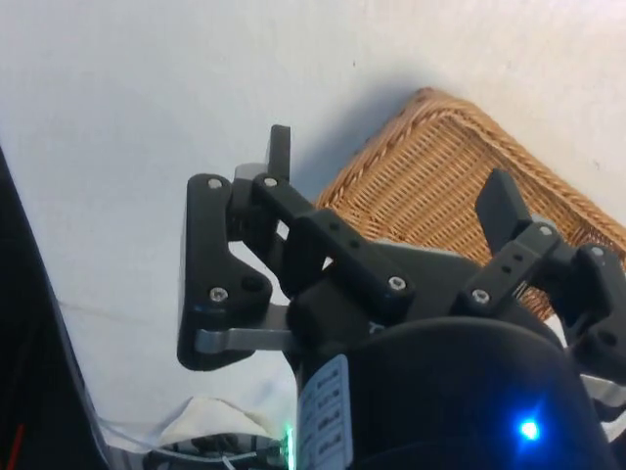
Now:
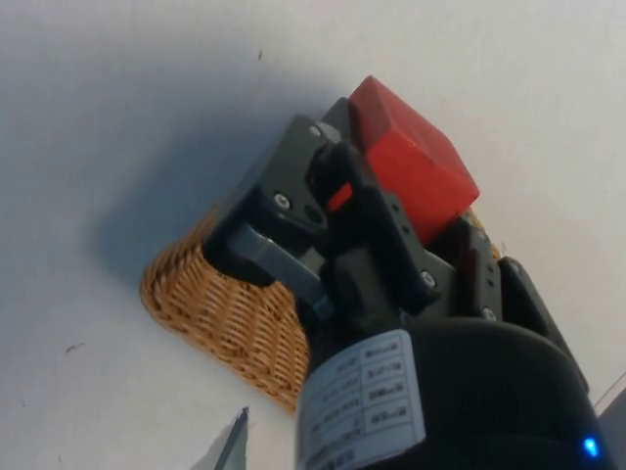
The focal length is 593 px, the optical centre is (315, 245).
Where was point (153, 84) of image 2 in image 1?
[286, 98]
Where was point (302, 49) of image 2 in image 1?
[384, 54]
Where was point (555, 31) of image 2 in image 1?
out of view
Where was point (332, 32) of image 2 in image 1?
[404, 38]
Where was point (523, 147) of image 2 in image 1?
[596, 85]
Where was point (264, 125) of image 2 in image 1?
[367, 109]
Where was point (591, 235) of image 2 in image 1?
out of view
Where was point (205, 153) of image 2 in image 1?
[329, 134]
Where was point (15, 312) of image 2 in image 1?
[230, 246]
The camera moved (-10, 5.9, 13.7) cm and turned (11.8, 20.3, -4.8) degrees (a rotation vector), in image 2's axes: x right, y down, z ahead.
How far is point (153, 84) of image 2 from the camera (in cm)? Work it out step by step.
Match in image 1: (286, 98)
Lens distortion: small
Without the rotation = (286, 98) rotated by (-11.8, -20.3, 4.8) degrees = (74, 206)
Shift in y = 206 - 84 = 122 px
Pixels from centre = 206 - 245 = -39 px
Depth = (focal length * move down - pixels from centre * move ahead) / shift = (593 * 5.9 - (-39) * 13.7) / 122 = (3498.7 - (-534.3)) / 122 = 4033 / 122 = 33.1 cm
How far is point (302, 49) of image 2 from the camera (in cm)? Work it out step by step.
Match in image 1: (384, 54)
Lens distortion: small
Without the rotation = (384, 54) rotated by (-11.8, -20.3, 4.8) degrees = (182, 178)
Shift in y = 178 - 49 = 129 px
Pixels from centre = 178 - 245 = -67 px
Depth = (focal length * move down - pixels from centre * move ahead) / shift = (593 * 5.9 - (-67) * 13.7) / 129 = (3498.7 - (-917.9)) / 129 = 4416.6 / 129 = 34.2 cm
